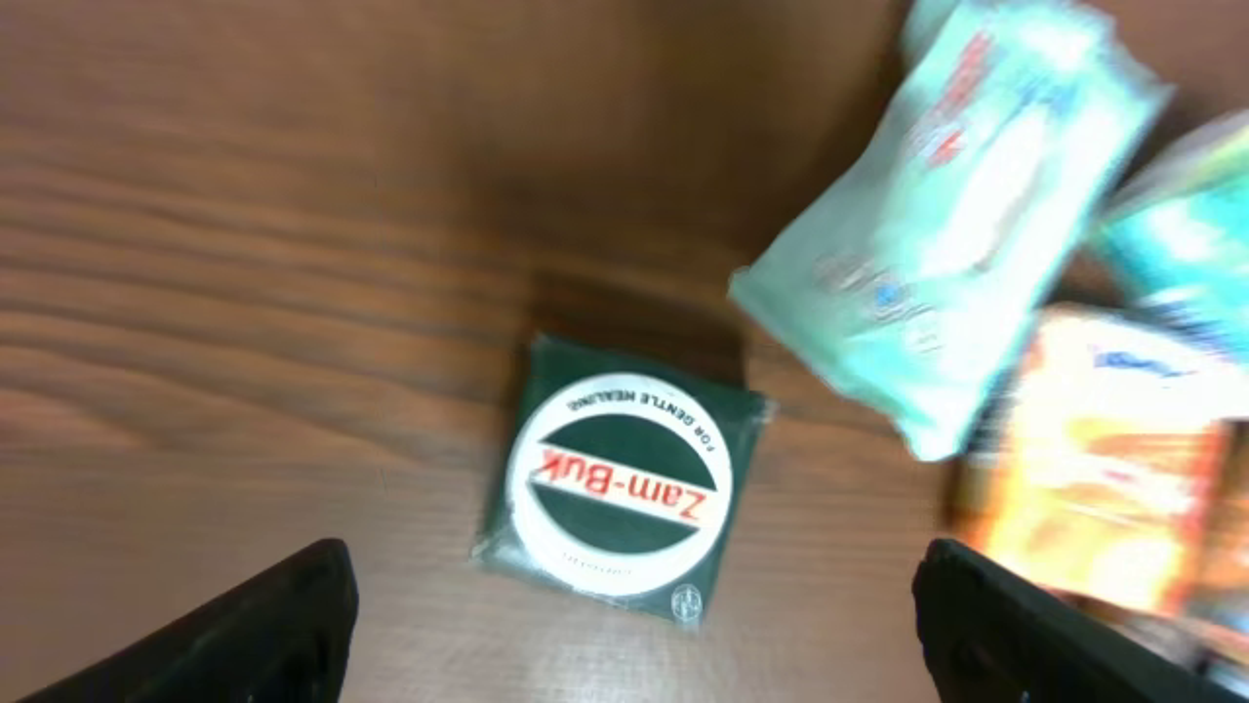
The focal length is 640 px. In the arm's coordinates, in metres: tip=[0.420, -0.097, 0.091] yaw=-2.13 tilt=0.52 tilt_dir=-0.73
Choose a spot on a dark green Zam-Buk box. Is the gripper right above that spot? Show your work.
Dark green Zam-Buk box: at (609, 520)
Where the gripper would land: (599, 500)
Error right in the picture ≈ 0.002 m
Error up in the picture ≈ -0.006 m
Picture right, in the arm's axes = (cos(yaw), sin(yaw)) = (cos(-2.13), sin(-2.13)) = (-0.531, -0.848)
Picture up, in the arm's axes = (-sin(yaw), cos(yaw)) = (0.848, -0.531)
Move = error right × picture right + error up × picture up = 0.002 × (-0.531, -0.848) + (-0.006) × (0.848, -0.531) = (-0.006, 0.001) m
New position = tip + move = (0.420, -0.097) + (-0.006, 0.001) = (0.414, -0.096) m
Distance to move = √((-0.006)² + 0.001²) = 0.006 m
Lined up (within 0.02 m)? 0.006 < 0.02, so yes
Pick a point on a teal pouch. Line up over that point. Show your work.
Teal pouch: at (894, 286)
Where the gripper would land: (599, 500)
Error right in the picture ≈ 0.072 m
Error up in the picture ≈ 0.053 m
Picture right, in the arm's axes = (cos(yaw), sin(yaw)) = (cos(-2.13), sin(-2.13)) = (-0.531, -0.848)
Picture up, in the arm's axes = (-sin(yaw), cos(yaw)) = (0.848, -0.531)
Move = error right × picture right + error up × picture up = 0.072 × (-0.531, -0.848) + 0.053 × (0.848, -0.531) = (0.007, -0.089) m
New position = tip + move = (0.420, -0.097) + (0.007, -0.089) = (0.427, -0.186) m
Distance to move = √(0.007² + (-0.089)²) = 0.089 m
Lined up to begin with (within 0.02 m)? 0.089 ≥ 0.02, so no
